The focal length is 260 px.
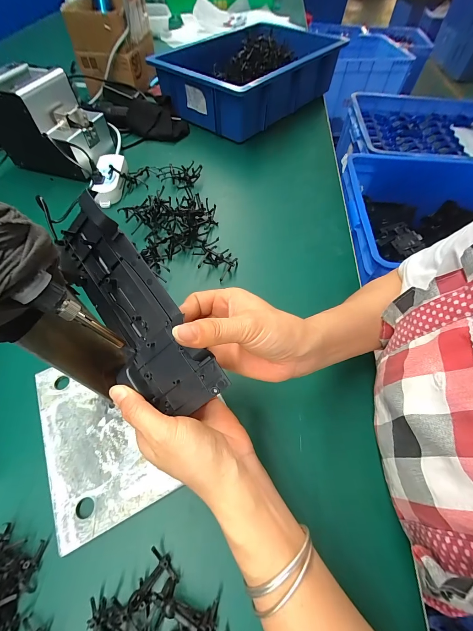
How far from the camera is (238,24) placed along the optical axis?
132.5 centimetres

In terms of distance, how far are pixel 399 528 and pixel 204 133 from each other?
830 millimetres

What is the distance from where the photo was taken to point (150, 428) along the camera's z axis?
179 millimetres

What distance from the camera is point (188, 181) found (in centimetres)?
54.3

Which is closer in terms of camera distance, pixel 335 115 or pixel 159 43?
pixel 159 43

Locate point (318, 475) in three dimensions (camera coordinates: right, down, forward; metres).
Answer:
(0.085, 0.168, 0.276)

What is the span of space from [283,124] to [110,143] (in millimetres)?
442

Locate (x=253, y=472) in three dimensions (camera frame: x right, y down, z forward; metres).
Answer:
(0.012, 0.117, 0.196)

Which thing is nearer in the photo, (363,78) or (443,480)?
(443,480)

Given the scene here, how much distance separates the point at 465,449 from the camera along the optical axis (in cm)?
17.1

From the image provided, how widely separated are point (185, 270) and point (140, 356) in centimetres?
24.8

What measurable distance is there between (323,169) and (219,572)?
0.72 meters

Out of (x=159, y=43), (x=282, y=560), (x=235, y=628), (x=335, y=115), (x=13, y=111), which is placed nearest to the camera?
(x=282, y=560)

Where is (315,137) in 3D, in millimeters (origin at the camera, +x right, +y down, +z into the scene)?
(204, -458, 691)

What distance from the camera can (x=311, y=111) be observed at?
765 mm

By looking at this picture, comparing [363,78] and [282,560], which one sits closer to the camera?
[282,560]

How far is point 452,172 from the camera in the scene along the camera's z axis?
918 millimetres

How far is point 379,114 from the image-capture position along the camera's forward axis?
1.17 m

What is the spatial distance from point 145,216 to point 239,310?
36.4 centimetres

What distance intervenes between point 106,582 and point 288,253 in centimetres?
46.8

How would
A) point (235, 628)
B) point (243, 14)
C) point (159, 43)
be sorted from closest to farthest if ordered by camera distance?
point (235, 628)
point (159, 43)
point (243, 14)

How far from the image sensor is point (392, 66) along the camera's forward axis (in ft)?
4.99

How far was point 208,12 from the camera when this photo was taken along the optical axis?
1297 millimetres
